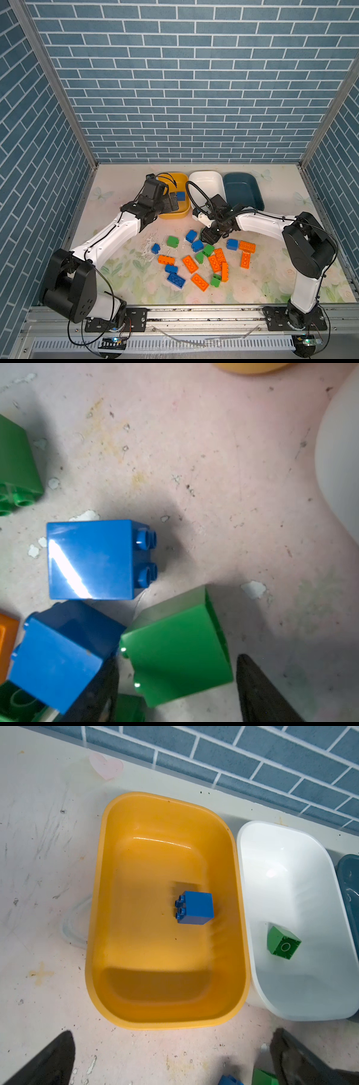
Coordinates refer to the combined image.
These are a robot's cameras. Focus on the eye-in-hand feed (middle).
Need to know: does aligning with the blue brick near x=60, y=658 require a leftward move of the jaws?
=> Yep.
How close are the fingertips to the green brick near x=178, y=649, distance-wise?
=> Around 0.016 m.
